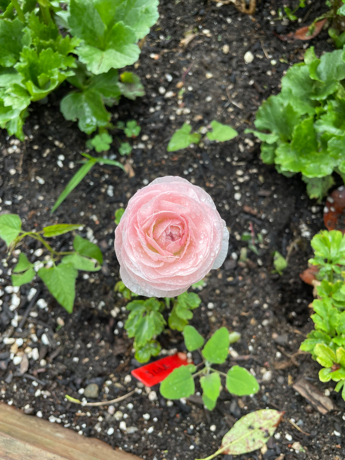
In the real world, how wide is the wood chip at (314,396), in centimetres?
About 1.2 centimetres.

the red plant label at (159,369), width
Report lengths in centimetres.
Approximately 1.6 centimetres.

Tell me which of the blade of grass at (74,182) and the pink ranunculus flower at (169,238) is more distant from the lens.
the blade of grass

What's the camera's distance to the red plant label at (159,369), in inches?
I'd say 14.3 inches.

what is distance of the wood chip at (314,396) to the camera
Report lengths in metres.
It's about 0.364 metres away.

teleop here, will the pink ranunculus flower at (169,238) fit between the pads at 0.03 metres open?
Nope

